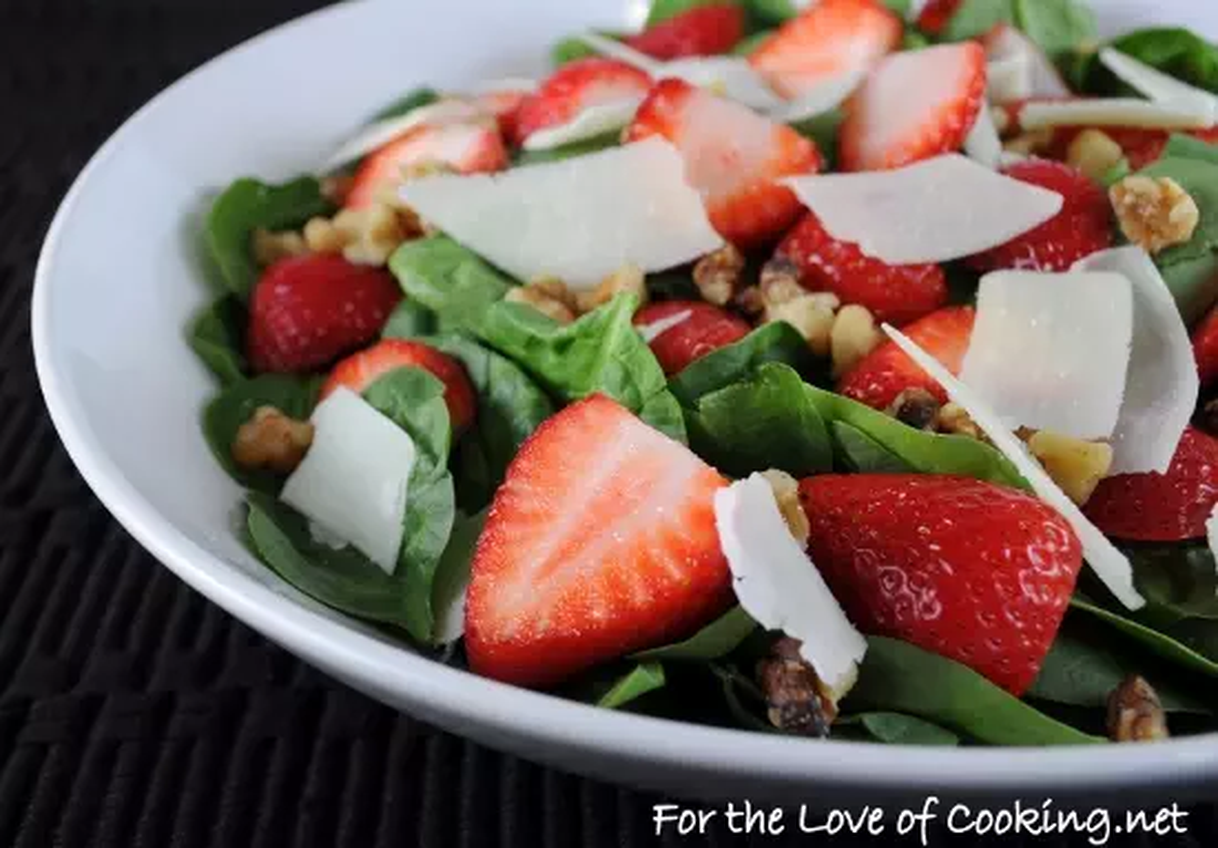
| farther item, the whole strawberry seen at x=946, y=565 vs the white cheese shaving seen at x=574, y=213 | the white cheese shaving |
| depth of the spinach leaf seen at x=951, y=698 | 10.3 inches |
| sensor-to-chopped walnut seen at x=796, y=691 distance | 10.4 inches |
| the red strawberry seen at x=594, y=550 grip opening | 1.2 inches |
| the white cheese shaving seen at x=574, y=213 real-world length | 1.9 inches |
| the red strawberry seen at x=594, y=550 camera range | 10.8 inches |
